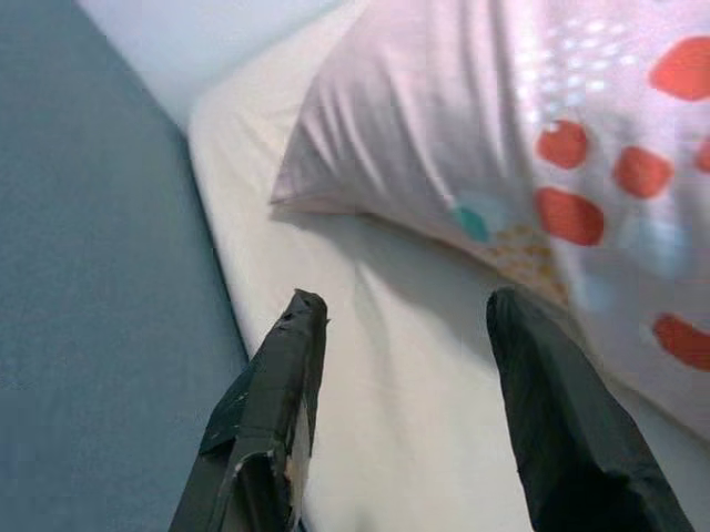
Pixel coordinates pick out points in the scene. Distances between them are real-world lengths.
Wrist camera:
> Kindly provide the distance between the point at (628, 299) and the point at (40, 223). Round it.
about 33 centimeters
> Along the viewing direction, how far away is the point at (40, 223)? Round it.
about 26 centimeters
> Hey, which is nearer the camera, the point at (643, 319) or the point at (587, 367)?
the point at (587, 367)
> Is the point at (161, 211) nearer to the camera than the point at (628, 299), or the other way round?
the point at (628, 299)
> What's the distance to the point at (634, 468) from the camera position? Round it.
about 6 centimeters
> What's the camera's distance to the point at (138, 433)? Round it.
about 23 centimeters
